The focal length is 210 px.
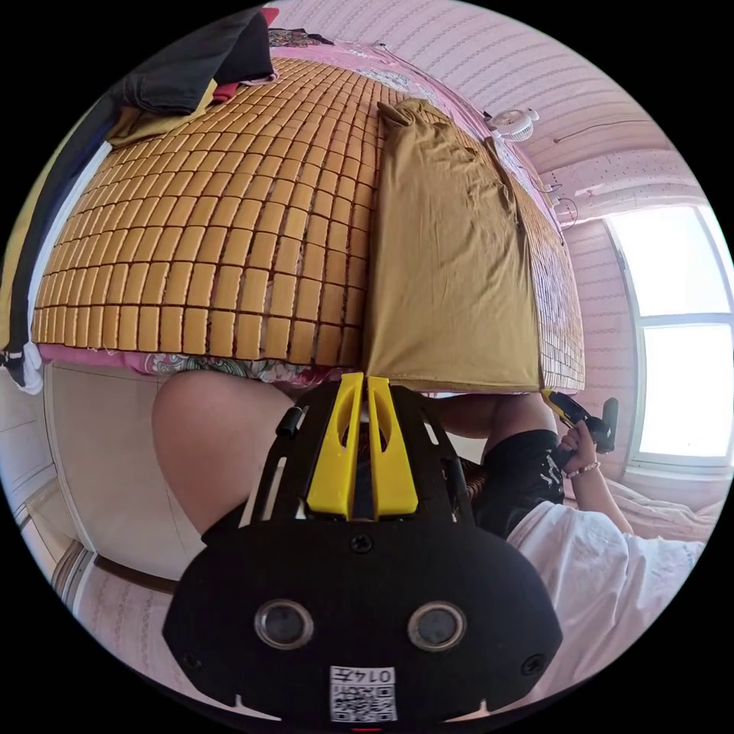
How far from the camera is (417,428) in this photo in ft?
0.282

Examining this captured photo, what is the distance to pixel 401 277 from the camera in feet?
0.782

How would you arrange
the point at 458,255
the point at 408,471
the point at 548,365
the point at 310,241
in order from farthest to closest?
the point at 548,365 → the point at 458,255 → the point at 310,241 → the point at 408,471

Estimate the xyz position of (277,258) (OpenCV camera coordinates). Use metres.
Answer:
(-0.085, -0.107, 0.171)

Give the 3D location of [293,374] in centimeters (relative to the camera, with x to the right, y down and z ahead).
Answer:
(-7.7, -0.1, 21.3)

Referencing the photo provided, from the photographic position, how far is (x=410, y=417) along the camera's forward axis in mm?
91

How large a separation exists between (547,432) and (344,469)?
1.736 feet

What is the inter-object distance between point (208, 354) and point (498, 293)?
17.25 inches

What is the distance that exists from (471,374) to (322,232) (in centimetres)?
26.8

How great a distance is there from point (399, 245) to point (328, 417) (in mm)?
239

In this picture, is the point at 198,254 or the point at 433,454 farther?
the point at 198,254

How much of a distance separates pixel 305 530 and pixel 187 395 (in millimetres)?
173

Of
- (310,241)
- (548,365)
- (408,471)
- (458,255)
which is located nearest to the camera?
(408,471)

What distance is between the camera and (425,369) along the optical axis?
25.3 cm

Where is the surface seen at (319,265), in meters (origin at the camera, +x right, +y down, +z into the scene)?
(-0.049, -0.107, 0.192)

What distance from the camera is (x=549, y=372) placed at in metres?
0.477

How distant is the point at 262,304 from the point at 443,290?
225 mm

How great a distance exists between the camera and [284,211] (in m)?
0.172

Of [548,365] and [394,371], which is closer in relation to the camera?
[394,371]

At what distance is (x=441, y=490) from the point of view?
0.063m

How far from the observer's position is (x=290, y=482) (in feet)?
0.210

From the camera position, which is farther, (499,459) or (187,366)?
(499,459)

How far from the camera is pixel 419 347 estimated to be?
24.9cm
